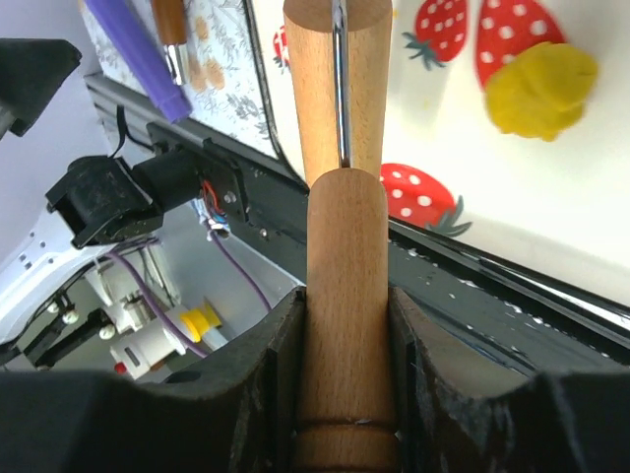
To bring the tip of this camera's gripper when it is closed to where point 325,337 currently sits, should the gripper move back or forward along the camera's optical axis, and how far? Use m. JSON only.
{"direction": "back", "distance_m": 0.031}

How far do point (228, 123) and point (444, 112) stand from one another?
0.25 m

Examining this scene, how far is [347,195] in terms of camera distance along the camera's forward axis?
5.70 inches

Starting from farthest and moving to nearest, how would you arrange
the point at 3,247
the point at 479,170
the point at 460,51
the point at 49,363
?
the point at 49,363, the point at 3,247, the point at 479,170, the point at 460,51

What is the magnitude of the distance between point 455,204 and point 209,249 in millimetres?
467

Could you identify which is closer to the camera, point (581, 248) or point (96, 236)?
point (581, 248)

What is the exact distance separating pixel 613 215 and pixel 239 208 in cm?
37.7

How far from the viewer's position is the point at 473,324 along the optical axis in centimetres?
30.8

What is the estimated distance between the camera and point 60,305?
1.28 metres

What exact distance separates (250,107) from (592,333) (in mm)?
320

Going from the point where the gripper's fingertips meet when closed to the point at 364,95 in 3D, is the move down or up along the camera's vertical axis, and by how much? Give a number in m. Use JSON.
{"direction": "up", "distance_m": 0.075}

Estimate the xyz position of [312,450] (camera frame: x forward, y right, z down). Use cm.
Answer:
(10.0, 0.0, 5.1)

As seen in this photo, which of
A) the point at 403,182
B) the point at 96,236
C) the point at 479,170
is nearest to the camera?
the point at 479,170

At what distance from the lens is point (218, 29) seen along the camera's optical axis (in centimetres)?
37.0

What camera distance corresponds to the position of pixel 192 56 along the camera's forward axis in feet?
1.38

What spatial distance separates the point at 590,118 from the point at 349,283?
5.74 inches

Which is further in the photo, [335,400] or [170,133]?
[170,133]

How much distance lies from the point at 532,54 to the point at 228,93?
29.7 cm

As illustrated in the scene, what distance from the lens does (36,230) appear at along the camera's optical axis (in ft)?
1.50

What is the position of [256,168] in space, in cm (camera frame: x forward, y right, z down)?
(43.8, -5.8, -6.8)

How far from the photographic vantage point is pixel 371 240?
13.7 cm

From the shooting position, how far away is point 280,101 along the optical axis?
34.5 centimetres

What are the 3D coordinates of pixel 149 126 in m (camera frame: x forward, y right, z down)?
(0.567, -0.213, -0.142)

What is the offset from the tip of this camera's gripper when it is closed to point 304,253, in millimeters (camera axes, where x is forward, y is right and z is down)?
(290, -21, -2)

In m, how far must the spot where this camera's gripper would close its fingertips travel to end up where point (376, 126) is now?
0.07

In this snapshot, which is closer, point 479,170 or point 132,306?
point 479,170

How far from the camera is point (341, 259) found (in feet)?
0.43
